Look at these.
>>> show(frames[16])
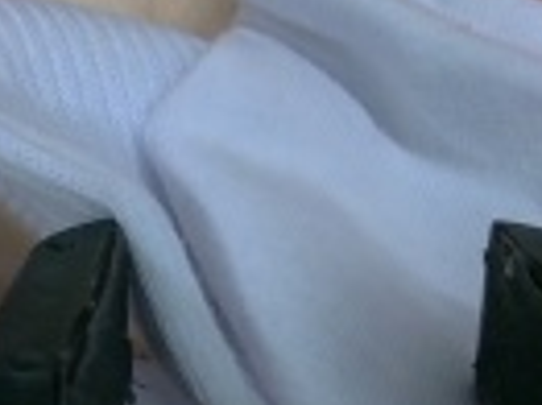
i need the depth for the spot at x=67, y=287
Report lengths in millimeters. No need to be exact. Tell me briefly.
About 83 millimetres from the camera.
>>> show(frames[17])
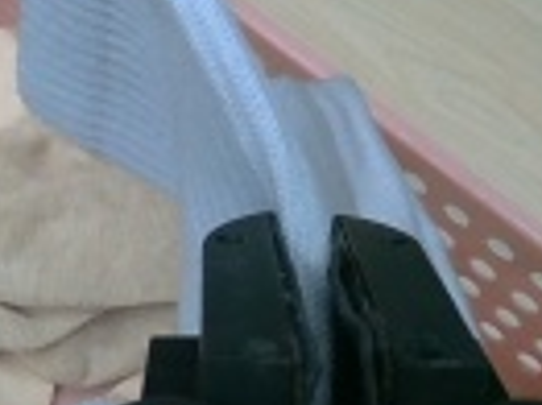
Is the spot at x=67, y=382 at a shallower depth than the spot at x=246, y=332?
no
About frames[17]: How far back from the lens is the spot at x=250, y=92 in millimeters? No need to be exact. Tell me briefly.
Somewhere near 114 millimetres.
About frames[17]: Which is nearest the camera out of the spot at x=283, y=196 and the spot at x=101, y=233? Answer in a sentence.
The spot at x=283, y=196 is the nearer one.
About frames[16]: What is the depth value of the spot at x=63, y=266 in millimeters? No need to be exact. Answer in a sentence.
It's 87 millimetres away.
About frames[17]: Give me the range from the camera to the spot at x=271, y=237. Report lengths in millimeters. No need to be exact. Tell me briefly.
100 millimetres.
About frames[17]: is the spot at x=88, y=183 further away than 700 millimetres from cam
no
